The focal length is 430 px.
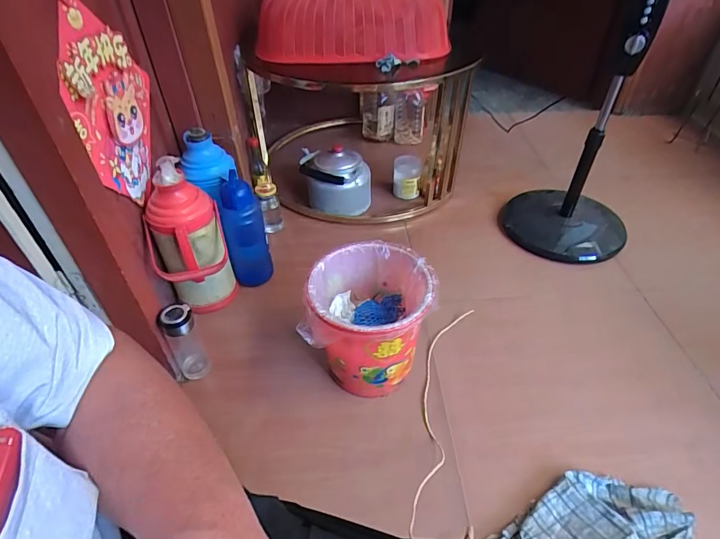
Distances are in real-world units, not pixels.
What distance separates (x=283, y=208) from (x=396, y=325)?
2.590ft

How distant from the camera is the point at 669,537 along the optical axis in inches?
28.42

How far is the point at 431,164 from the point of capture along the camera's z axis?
4.738 feet

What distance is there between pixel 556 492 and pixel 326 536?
0.573 metres

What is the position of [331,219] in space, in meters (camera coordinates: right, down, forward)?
(-0.092, -0.159, 1.374)

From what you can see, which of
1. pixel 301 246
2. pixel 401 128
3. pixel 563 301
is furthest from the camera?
pixel 401 128

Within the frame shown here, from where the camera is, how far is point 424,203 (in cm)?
146.8

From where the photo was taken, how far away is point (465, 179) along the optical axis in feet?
5.186

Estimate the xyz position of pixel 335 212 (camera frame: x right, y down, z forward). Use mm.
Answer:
(-82, -190, 1426)

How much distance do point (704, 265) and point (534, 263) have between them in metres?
0.447

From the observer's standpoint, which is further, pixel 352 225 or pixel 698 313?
pixel 352 225

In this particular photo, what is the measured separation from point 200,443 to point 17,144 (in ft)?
1.810

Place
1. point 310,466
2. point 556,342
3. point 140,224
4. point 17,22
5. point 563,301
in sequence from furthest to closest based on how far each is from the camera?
point 563,301
point 556,342
point 140,224
point 310,466
point 17,22

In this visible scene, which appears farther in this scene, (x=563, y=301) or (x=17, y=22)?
(x=563, y=301)

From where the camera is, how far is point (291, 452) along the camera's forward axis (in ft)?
2.799

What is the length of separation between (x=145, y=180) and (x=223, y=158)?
0.191m

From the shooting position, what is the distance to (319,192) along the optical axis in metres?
1.368

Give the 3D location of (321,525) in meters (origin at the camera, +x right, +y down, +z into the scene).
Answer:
(-0.034, 0.227, 0.381)

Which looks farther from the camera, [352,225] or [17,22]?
[352,225]

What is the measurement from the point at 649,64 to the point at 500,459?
6.678 ft

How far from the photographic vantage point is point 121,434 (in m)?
0.276

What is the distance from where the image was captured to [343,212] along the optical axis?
1427 mm

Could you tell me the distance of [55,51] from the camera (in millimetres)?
657
